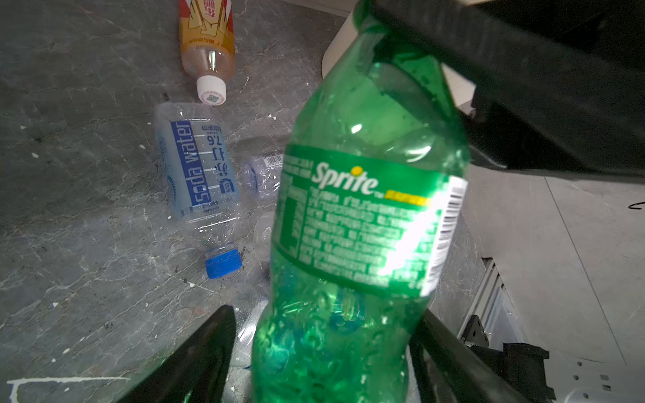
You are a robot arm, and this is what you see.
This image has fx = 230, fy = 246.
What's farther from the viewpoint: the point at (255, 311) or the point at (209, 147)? the point at (255, 311)
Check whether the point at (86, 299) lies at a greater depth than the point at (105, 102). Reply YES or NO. NO
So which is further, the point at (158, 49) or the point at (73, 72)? the point at (158, 49)
